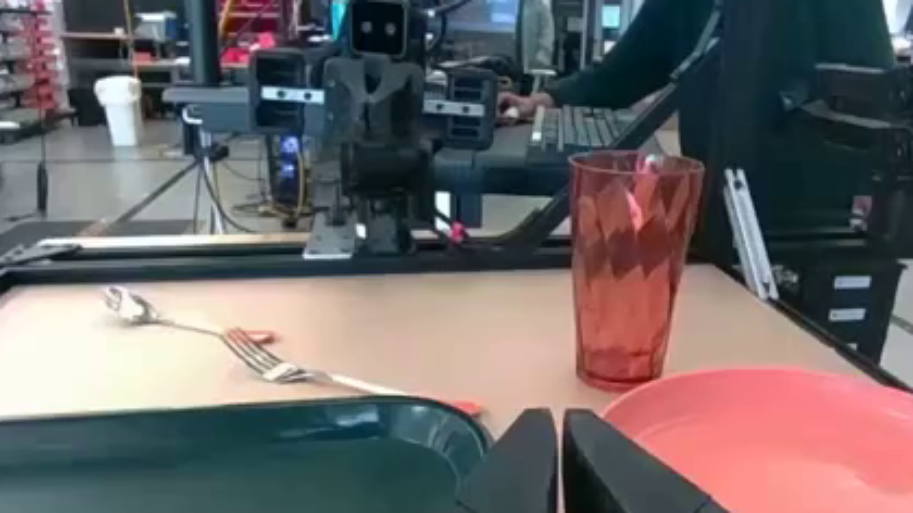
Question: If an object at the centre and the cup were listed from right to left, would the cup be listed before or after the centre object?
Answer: before

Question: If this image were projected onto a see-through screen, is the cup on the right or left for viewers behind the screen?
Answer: left

